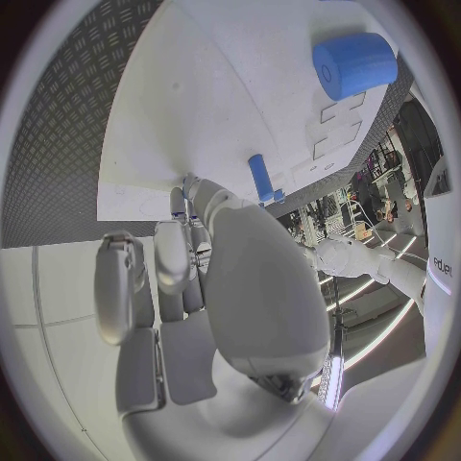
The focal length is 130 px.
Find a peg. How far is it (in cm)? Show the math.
Pixel: (260, 177)
Edges: (253, 155), (267, 199)
Apparent size = √((267 - 253)² + (199 - 155)²) = 46 px
Actual size ≈ 4.2 cm
Depth = focal length · actual size / apparent size = 130 · 4.2 / 46 = 11.9 cm
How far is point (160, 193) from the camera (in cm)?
15.7
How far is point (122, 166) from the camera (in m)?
0.08
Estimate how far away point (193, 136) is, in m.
0.09
